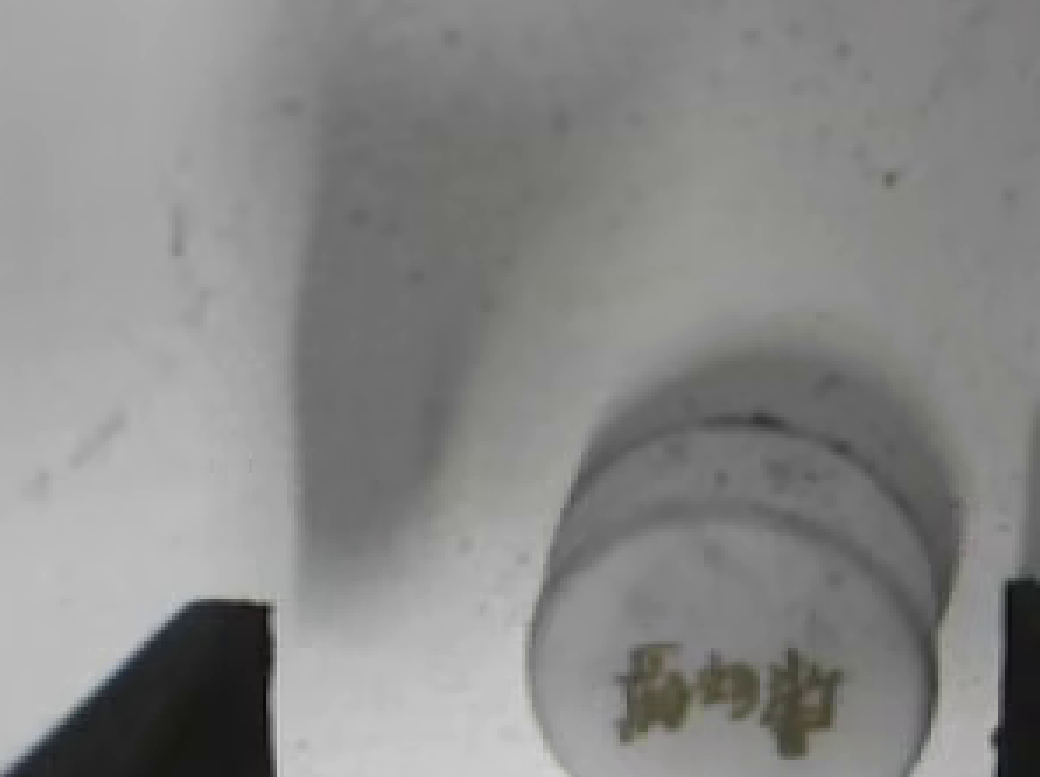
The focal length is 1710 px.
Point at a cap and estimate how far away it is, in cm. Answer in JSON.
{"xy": [737, 642], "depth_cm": 11.2}
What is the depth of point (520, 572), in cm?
12.7
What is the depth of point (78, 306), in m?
0.123
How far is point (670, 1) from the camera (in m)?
0.107
